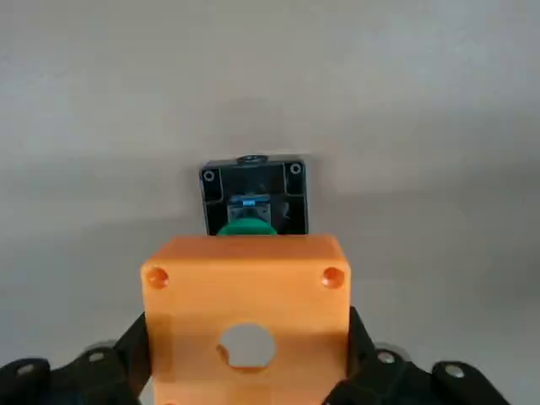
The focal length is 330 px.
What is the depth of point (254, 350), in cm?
28.9
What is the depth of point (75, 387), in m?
0.086
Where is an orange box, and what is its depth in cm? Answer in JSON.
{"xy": [207, 284], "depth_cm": 11.8}
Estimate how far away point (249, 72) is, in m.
0.227
